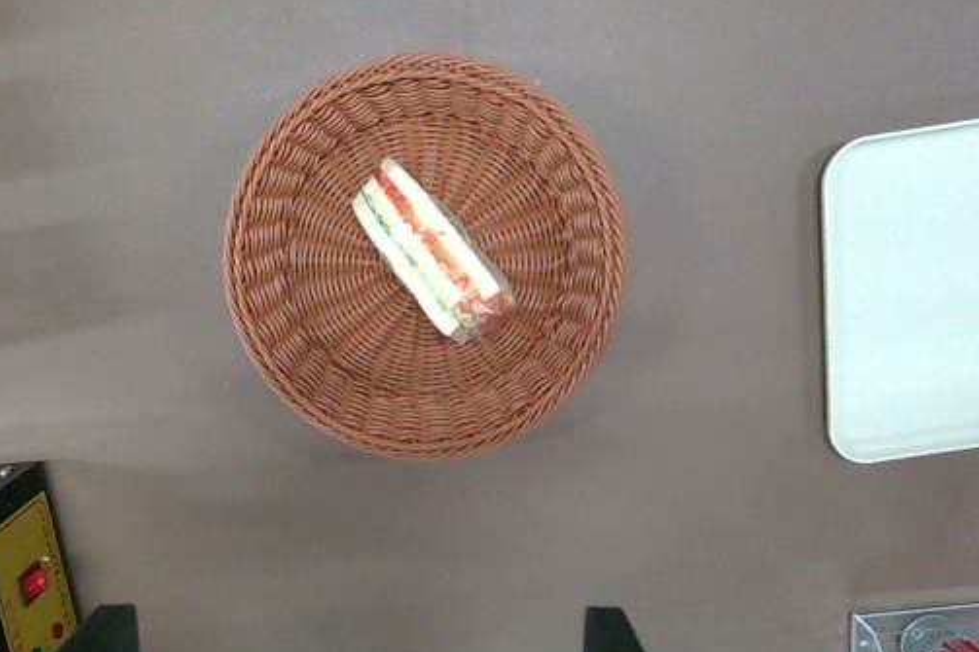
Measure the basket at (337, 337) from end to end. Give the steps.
True size ~ 29.3 cm
Opposite edges: (426, 53), (426, 458)
Apparent size = 458 - 53 = 405 px
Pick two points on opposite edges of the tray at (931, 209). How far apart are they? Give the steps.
True size ~ 26.5 cm
Opposite edges: (932, 127), (932, 452)
Apparent size = 452 - 127 = 325 px
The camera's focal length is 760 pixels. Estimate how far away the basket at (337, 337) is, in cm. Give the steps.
Distance from the camera = focal length * true size / apparent size = 760 * 29.3 / 405 = 55.0 cm
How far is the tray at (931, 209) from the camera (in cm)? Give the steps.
Distance from the camera = focal length * true size / apparent size = 760 * 26.5 / 325 = 62.0 cm
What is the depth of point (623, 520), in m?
0.657
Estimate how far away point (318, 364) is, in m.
0.603
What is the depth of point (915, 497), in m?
0.648
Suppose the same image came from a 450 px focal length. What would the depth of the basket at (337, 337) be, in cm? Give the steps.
Distance from the camera = focal length * true size / apparent size = 450 * 29.3 / 405 = 32.6 cm
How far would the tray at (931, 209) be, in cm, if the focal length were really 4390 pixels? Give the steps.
Distance from the camera = focal length * true size / apparent size = 4390 * 26.5 / 325 = 358.0 cm
